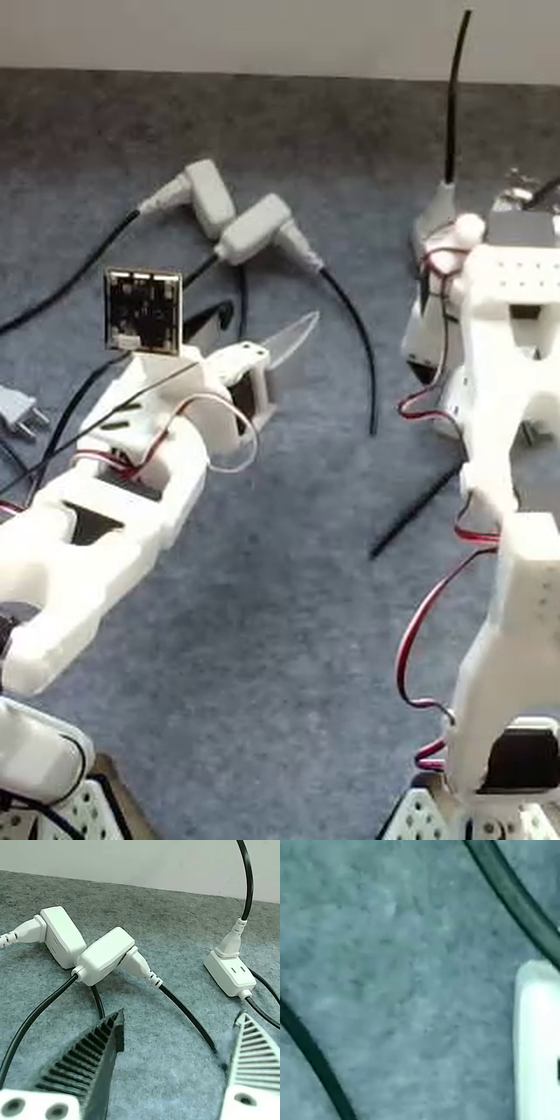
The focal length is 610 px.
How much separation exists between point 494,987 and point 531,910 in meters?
0.03

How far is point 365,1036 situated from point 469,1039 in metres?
0.03

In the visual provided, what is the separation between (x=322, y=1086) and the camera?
154 mm

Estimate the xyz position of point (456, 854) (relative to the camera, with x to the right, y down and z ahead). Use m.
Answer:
(0.008, -0.027, 0.134)

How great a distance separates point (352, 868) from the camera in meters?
0.14

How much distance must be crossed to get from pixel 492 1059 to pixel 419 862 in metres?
0.05

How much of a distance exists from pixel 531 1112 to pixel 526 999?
2.4 centimetres

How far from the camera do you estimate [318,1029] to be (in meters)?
0.15

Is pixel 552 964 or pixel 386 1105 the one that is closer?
pixel 552 964

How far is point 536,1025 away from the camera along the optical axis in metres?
0.12

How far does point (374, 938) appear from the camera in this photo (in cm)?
14.2

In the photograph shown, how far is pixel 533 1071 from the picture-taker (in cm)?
12.2

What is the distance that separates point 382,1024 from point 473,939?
0.098 ft

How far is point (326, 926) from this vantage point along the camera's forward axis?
0.471 ft

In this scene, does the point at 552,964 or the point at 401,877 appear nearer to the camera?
the point at 552,964

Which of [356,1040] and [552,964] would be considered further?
[356,1040]

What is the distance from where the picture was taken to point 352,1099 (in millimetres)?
153

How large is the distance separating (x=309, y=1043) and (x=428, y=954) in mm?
35

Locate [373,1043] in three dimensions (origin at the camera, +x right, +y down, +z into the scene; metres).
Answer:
(-0.011, 0.015, 0.149)

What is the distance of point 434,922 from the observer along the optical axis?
0.14m

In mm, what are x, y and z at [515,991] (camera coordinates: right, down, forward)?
(20, 2, 127)
